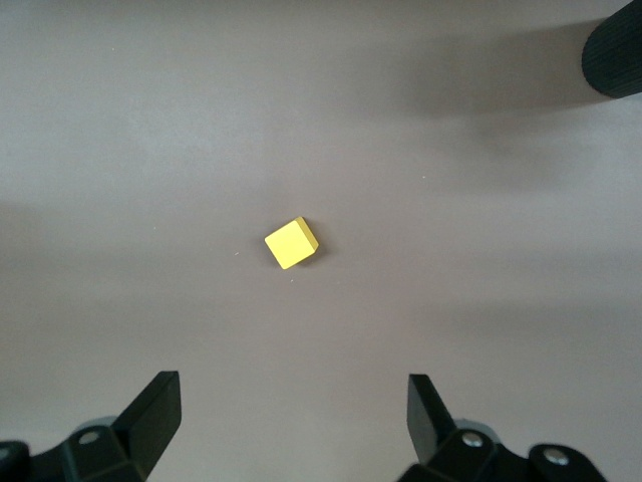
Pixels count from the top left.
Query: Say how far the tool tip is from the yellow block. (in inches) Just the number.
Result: 13.4
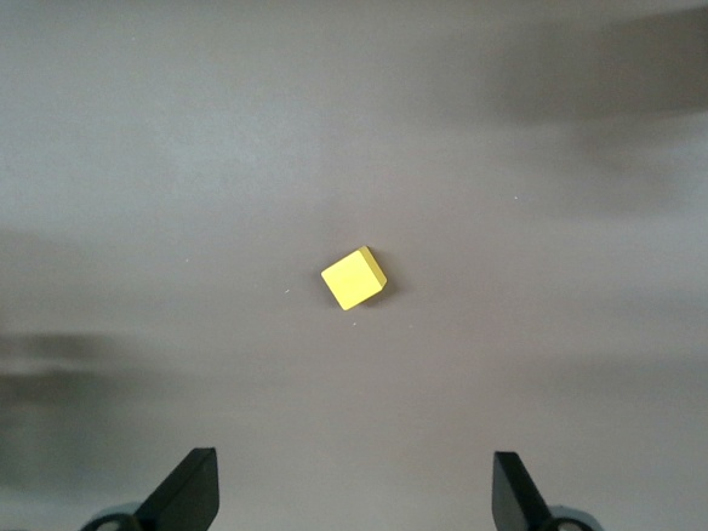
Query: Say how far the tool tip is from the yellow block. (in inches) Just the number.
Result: 13.4
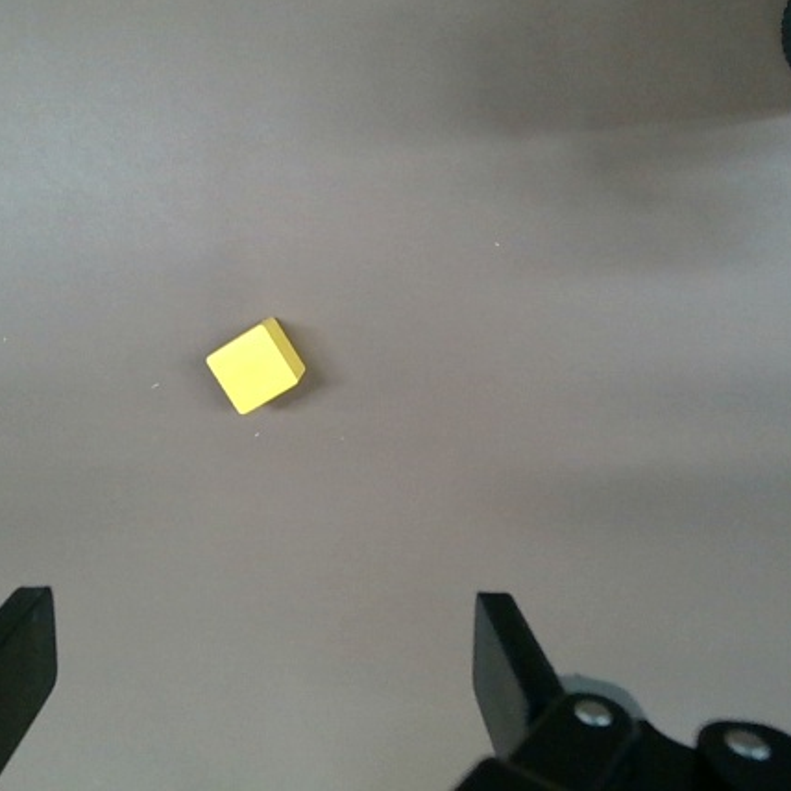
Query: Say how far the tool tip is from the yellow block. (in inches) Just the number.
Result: 13.5
